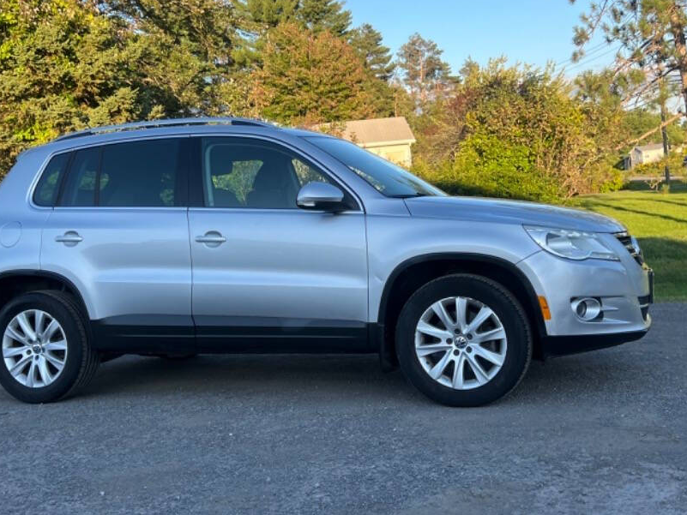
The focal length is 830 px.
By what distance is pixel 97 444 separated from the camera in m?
5.02

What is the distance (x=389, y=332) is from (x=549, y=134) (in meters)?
20.4

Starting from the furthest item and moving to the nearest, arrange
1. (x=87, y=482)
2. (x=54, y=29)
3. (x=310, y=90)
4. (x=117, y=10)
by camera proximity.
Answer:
(x=310, y=90), (x=117, y=10), (x=54, y=29), (x=87, y=482)

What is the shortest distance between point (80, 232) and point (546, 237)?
128 inches

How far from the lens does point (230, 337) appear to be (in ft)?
18.5

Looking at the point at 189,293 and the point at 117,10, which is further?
the point at 117,10

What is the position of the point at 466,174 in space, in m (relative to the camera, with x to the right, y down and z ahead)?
(2.80, -1.90, 18.80)

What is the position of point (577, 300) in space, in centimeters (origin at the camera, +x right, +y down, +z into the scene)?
(144, 26, 507)

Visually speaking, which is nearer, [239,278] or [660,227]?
[239,278]

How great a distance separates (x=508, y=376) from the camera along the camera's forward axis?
5137 millimetres

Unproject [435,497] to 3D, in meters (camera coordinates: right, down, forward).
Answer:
(0.42, 1.10, 3.83)

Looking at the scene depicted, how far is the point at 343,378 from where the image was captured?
6375mm

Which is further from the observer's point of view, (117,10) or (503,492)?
(117,10)

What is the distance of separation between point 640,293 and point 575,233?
592 mm

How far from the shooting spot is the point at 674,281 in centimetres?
1292

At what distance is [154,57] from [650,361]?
49.7 feet

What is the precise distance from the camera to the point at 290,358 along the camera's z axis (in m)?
7.34

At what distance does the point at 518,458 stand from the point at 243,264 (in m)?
2.27

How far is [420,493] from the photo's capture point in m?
3.90

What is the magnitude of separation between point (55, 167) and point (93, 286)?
3.45 feet

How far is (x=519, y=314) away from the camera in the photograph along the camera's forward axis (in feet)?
16.7

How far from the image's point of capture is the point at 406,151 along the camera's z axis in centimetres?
5233

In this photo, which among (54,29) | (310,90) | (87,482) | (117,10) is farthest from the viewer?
(310,90)
